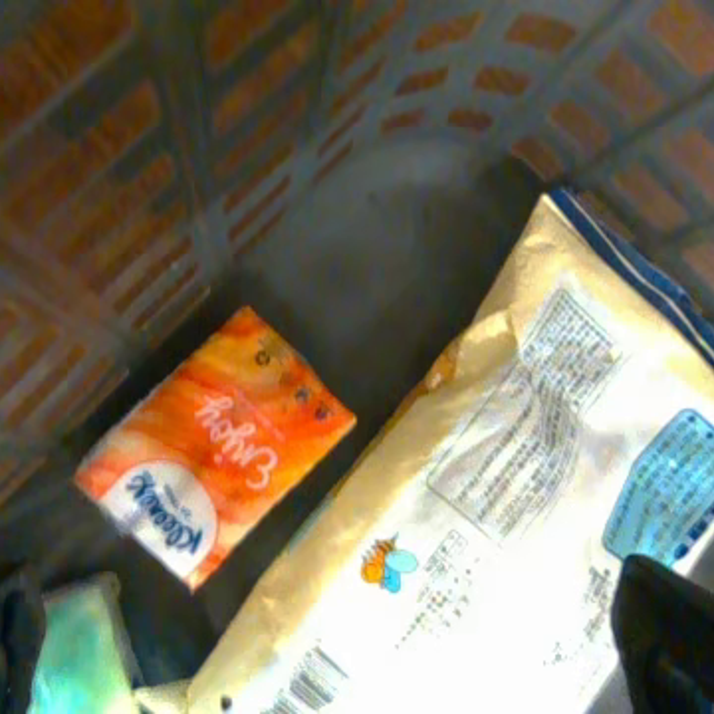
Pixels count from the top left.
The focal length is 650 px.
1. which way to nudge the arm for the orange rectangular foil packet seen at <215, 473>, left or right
Should be left.
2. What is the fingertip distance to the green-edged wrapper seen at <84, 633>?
12.2 centimeters from the fingertips.
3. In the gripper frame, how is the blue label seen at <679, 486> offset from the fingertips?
The hand-frame displacement from the fingertips to the blue label seen at <679, 486> is 12.2 centimeters to the right, 6.3 centimeters down and 10.6 centimeters forward.
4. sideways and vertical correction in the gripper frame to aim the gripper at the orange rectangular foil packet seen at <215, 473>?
Go 3.1 centimeters to the left and 4.0 centimeters down.
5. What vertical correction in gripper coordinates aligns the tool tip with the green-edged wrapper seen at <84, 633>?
For the arm to point straight at the green-edged wrapper seen at <84, 633>, its up/down shift in the gripper frame is 8.1 centimeters down.
